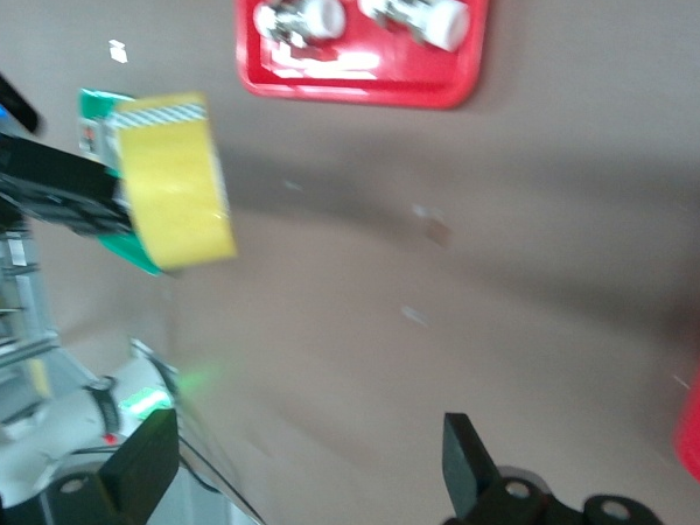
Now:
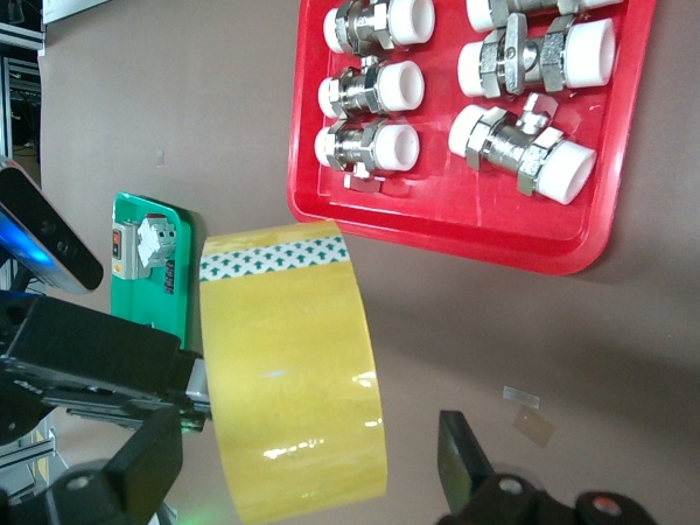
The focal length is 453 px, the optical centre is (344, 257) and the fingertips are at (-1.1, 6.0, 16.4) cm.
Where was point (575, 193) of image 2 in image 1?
[455, 40]
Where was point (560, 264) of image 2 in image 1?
[445, 99]
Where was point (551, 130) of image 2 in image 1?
out of view
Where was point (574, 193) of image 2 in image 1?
[454, 40]
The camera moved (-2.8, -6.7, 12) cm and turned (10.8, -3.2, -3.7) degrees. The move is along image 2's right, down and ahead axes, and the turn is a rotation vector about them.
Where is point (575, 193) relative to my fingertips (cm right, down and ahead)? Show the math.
Match in image 1: (455, 40)
Lens distortion: small
Without the rotation = (455, 40) rotated by (-10.8, 3.2, 3.7) degrees = (484, 143)
Shift in x = 484 - 575 = -91 px
Pixels from centre = 484 - 344 = 140 px
Depth = (focal length * move right - pixels from centre * move ahead) / shift = (453 * (-2.8) - 140 * 12) / (-91) = (-1268.4 - 1680) / (-91) = -2948.4 / (-91) = 32.4 cm
Right of the camera: about 16.7 cm
Down from the camera: about -4.6 cm
Offset = (right, down, depth) - fingertips = (16.7, -4.6, 32.4) - (-1.1, 6.0, 16.4) = (17.8, -10.6, 16.0) cm
Is that point where the fingertips would close? no
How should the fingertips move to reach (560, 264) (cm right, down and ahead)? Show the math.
Match in image 1: (445, 99)
Lens distortion: small
Without the rotation = (445, 99) rotated by (-10.8, 3.2, 3.7) degrees = (474, 196)
Shift in x = 474 - 560 = -86 px
Pixels from centre = 474 - 344 = 130 px
Depth = (focal length * move right - pixels from centre * move ahead) / shift = (453 * (-2.8) - 130 * 12) / (-86) = (-1268.4 - 1560) / (-86) = -2828.4 / (-86) = 32.9 cm
Right of the camera = (x - centre x) * depth / focal length = (560 - 344) * 32.9 / 453 = 15.7 cm
Down from the camera = (y - centre y) * depth / focal length = (264 - 257) * 32.9 / 453 = 0.5 cm
Offset = (right, down, depth) - fingertips = (15.7, 0.5, 32.9) - (-1.1, 6.0, 16.4) = (16.8, -5.5, 16.5) cm
Is that point where the fingertips would close? no
